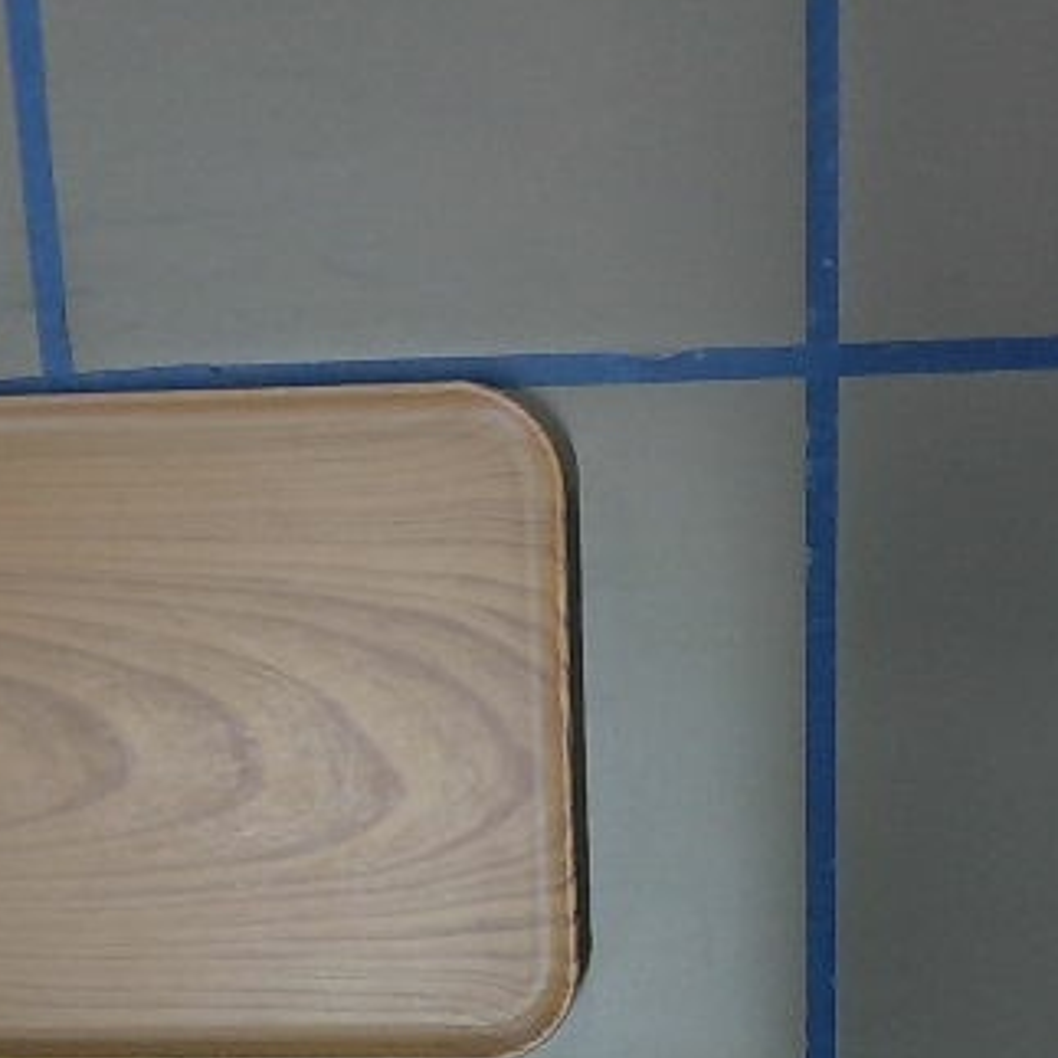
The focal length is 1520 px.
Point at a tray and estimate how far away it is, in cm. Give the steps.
Position in the image: (93, 728)
Opposite edges: (89, 396), (108, 1057)
Size in the image = sqrt((108 - 89)^2 + (1057 - 396)^2) = 661 px
Actual size: about 22.4 cm
Depth = focal length * actual size / size in the image = 1520 * 22.4 / 661 = 51.5 cm
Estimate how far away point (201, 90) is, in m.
0.467
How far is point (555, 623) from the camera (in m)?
0.491
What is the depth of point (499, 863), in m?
0.508
